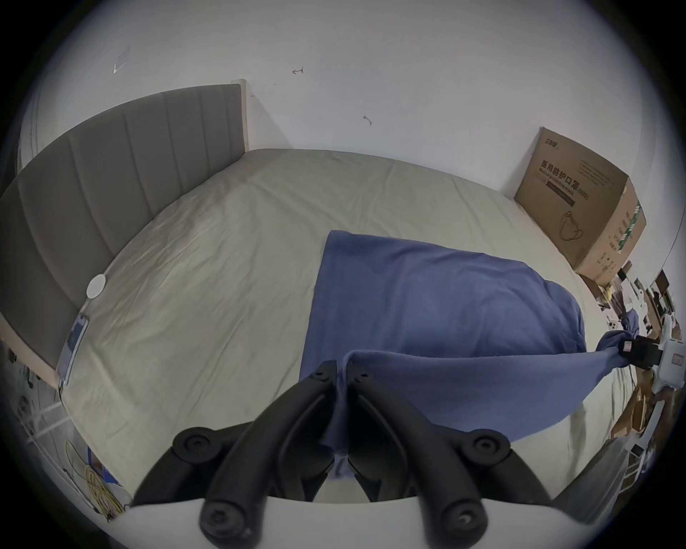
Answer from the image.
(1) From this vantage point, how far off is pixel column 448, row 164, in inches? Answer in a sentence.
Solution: It's 32.9 inches away.
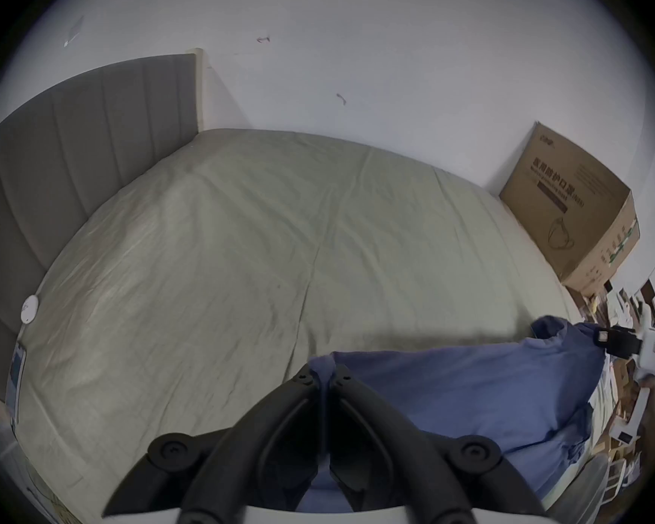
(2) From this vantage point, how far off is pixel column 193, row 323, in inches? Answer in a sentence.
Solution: It's 8.2 inches away.
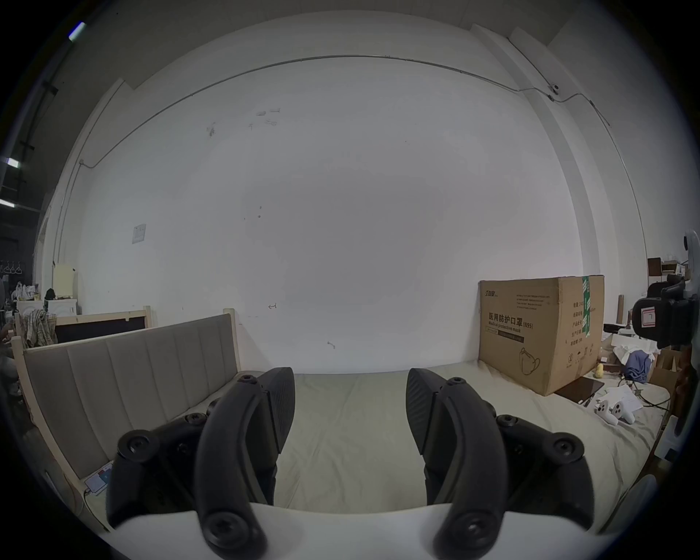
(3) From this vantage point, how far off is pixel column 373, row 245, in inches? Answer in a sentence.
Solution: It's 45.4 inches away.
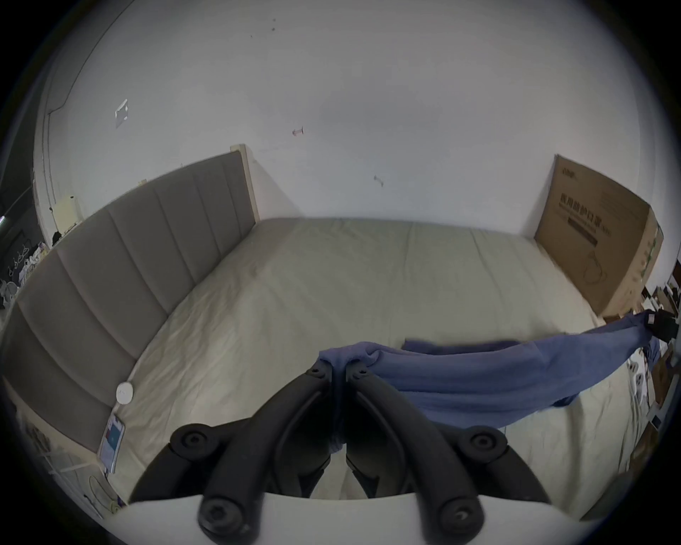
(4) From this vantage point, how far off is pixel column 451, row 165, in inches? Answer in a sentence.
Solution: It's 27.1 inches away.
